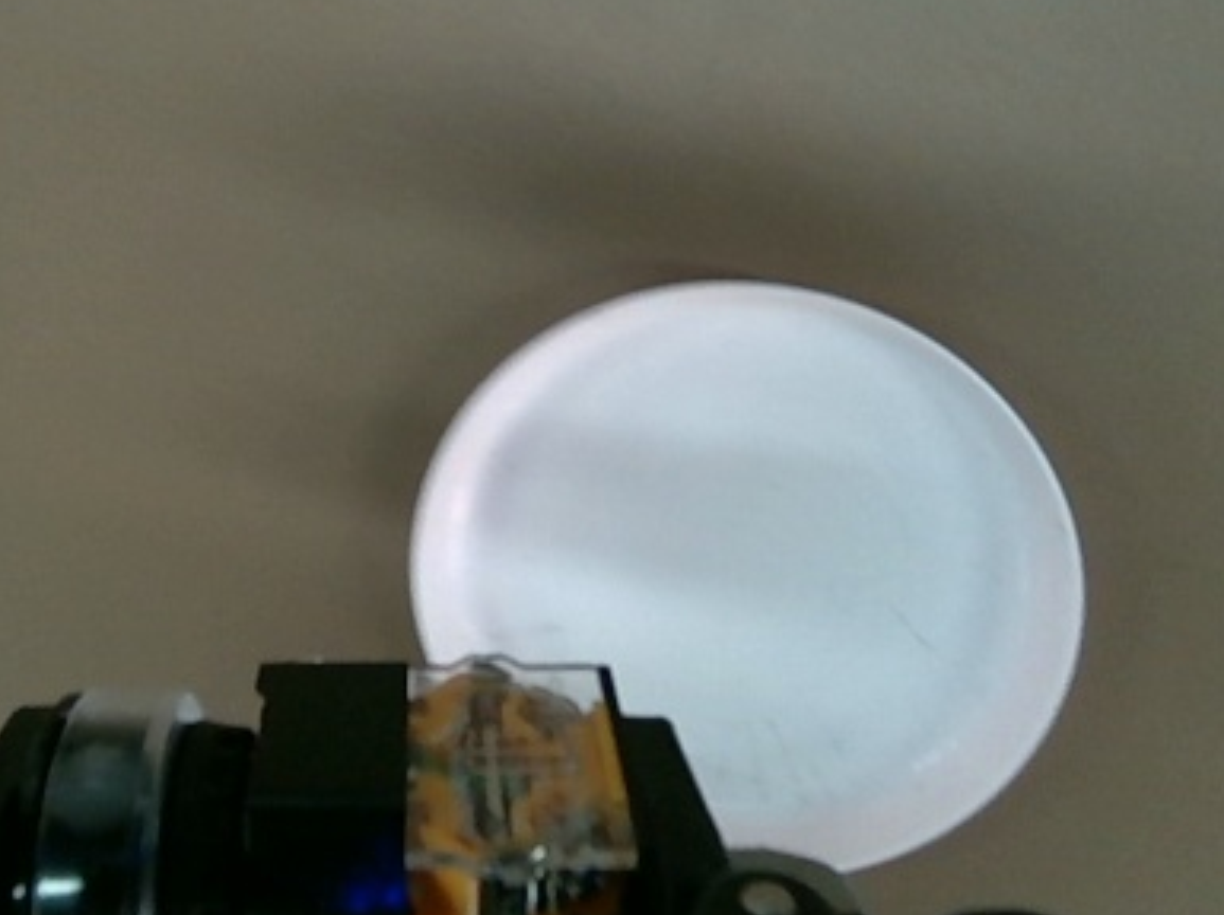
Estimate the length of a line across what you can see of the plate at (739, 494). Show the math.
Physical span ≈ 18.2 cm
Edge pixels: (486, 380), (1050, 726)
Apparent span = sqrt((1050 - 486)^2 + (726 - 380)^2) = 662 px
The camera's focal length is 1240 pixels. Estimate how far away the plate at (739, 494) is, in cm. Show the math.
Distance from the camera = focal length * physical span / apparent span = 1240 * 18.2 / 662 = 34.1 cm
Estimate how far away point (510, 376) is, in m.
0.349
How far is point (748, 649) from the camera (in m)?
0.369
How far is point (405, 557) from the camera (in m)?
0.391
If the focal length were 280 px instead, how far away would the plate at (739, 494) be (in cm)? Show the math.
Distance from the camera = focal length * physical span / apparent span = 280 * 18.2 / 662 = 7.7 cm
